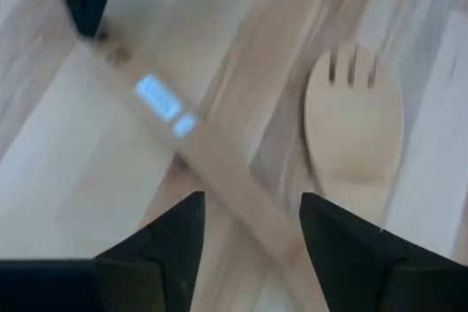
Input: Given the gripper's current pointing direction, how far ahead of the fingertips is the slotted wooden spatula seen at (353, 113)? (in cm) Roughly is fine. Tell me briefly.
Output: Around 9cm forward.
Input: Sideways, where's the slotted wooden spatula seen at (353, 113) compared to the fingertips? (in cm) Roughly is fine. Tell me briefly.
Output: 7cm right.
